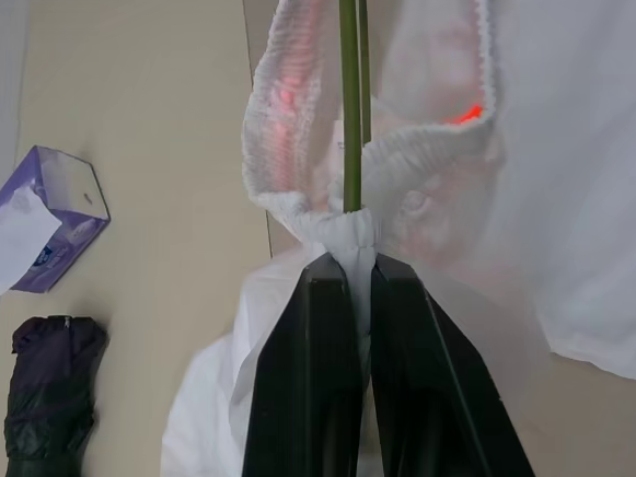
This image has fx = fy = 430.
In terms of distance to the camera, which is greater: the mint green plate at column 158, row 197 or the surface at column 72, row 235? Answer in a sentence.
I'd need a view that shows the mint green plate, and this one doesn't.
